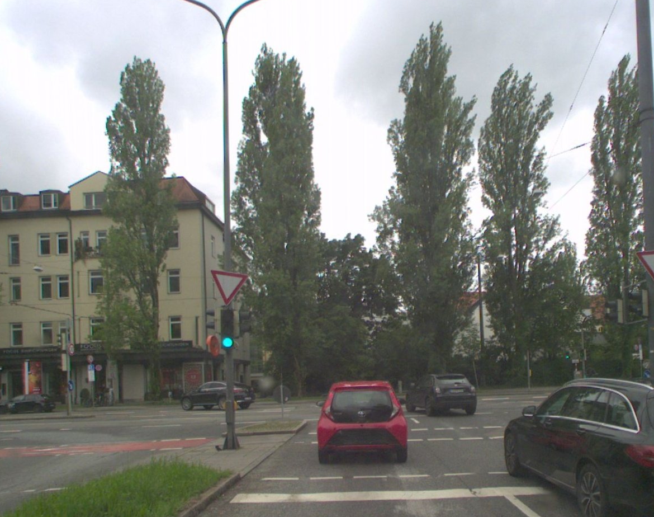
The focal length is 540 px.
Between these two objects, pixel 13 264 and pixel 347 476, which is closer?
pixel 347 476

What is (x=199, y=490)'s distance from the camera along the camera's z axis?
6.38 m

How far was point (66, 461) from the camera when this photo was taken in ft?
37.0

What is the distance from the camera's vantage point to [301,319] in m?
41.3

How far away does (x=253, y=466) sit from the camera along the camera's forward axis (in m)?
8.79

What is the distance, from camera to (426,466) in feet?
27.7

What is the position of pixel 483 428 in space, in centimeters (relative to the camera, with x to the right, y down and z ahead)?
(438, 462, 1438)

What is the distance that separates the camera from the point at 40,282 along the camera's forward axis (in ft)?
175

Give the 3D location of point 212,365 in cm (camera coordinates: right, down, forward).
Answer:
(-1105, 1024, 5230)

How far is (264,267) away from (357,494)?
4208 cm

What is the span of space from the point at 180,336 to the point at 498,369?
3294cm

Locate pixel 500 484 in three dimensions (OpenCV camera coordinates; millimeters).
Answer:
(2357, 2986, 6829)

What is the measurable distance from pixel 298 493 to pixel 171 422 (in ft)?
52.0

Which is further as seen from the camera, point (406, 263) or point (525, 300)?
point (525, 300)

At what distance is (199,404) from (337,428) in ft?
75.5

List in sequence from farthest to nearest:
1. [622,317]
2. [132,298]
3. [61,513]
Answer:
[132,298]
[622,317]
[61,513]

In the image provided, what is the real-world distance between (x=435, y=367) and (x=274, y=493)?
36.9 metres

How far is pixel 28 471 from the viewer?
10.1m

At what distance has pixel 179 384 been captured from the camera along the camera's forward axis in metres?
52.0

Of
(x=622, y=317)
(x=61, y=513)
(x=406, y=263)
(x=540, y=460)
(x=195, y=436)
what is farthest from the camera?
(x=406, y=263)

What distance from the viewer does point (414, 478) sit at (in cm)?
751

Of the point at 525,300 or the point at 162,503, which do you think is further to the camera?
the point at 525,300

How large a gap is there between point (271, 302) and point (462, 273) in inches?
584
